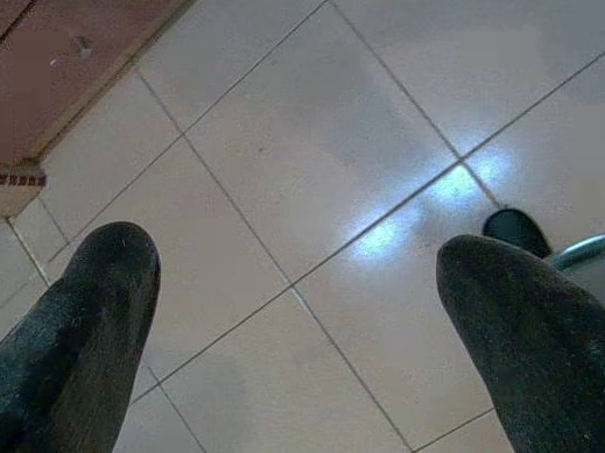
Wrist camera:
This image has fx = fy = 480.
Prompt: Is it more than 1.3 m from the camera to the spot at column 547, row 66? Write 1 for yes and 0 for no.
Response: 0

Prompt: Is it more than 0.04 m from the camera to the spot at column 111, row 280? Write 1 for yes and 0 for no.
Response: 1

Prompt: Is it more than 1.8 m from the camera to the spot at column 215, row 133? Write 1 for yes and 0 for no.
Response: 0

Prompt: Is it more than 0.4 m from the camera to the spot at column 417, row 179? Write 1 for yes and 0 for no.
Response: 1

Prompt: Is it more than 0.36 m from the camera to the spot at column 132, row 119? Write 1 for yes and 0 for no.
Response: 1

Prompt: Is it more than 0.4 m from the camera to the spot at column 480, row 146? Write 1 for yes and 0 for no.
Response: 1

